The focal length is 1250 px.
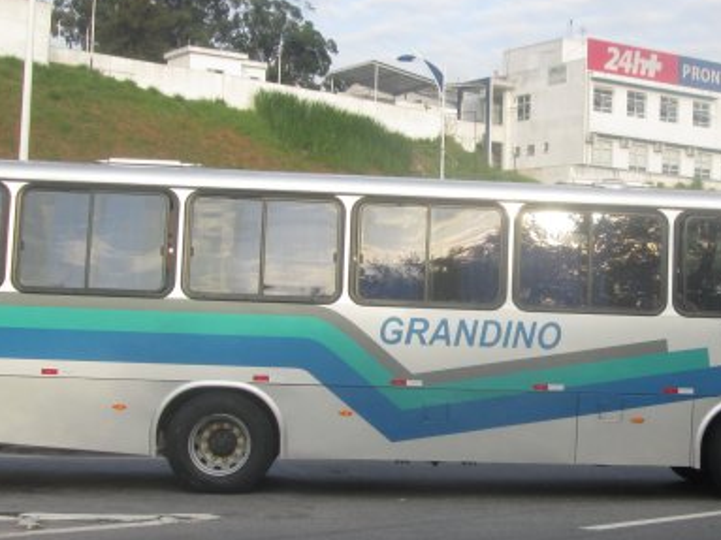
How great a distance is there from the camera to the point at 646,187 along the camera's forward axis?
12.6m

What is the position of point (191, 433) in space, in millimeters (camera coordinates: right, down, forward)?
(-1579, 1528, 11734)

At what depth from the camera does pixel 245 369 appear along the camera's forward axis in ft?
38.5

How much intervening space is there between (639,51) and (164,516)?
233 ft

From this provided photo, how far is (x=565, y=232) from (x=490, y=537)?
3.53 meters

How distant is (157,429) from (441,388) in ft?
8.79

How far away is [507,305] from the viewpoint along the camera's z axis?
11929mm

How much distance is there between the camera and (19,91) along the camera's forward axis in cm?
5257

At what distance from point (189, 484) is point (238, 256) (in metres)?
2.20

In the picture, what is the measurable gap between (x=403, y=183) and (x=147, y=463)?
4.91 meters

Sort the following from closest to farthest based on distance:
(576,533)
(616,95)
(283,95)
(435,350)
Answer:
1. (576,533)
2. (435,350)
3. (283,95)
4. (616,95)

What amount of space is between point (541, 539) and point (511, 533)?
32cm

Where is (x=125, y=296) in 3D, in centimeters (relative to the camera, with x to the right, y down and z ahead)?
(-220, 25, 1182)

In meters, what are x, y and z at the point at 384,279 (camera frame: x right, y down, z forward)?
(0.24, 0.09, 11.98)

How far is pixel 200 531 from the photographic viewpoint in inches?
380

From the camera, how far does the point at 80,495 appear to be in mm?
11671

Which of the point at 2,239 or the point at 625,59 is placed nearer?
the point at 2,239

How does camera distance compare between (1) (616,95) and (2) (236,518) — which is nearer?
(2) (236,518)

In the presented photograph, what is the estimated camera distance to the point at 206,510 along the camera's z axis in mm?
10770

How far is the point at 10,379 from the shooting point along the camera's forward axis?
38.1ft

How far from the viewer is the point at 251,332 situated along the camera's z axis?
1178 centimetres

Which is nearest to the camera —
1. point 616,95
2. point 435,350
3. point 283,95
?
point 435,350

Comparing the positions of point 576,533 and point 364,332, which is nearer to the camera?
point 576,533
